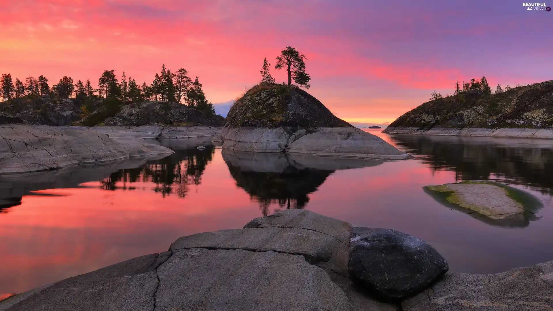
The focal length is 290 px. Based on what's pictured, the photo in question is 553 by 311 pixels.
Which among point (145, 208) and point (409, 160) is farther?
point (409, 160)

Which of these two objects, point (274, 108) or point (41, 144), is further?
point (274, 108)

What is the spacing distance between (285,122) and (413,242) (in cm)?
3679

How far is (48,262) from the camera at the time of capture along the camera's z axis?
7109 millimetres

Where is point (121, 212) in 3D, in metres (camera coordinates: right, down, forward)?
(-6.05, 2.24, 11.43)

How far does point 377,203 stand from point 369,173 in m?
8.87

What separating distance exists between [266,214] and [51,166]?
1867 centimetres

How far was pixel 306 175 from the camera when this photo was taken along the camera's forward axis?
21.3 metres

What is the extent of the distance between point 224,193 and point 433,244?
1035 cm

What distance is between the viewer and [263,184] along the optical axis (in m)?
18.1

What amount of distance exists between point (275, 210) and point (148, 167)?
16.2 metres

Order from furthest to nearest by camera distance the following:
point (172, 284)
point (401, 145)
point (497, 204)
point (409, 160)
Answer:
point (401, 145)
point (409, 160)
point (497, 204)
point (172, 284)

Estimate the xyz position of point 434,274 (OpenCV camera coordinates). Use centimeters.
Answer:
(307, 231, 569)

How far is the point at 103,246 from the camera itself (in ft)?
26.6

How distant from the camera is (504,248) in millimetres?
7965

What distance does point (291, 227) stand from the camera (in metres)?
8.35

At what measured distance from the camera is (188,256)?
21.3 ft

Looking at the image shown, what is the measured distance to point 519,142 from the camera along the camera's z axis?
5997cm

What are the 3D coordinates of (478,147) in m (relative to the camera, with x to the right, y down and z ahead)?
(32.56, -1.32, 47.19)

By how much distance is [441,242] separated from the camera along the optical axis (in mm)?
8570

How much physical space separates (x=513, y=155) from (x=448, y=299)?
37.8m

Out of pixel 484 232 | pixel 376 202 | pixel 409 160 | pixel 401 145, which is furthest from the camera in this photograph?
pixel 401 145

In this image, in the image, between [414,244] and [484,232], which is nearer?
[414,244]
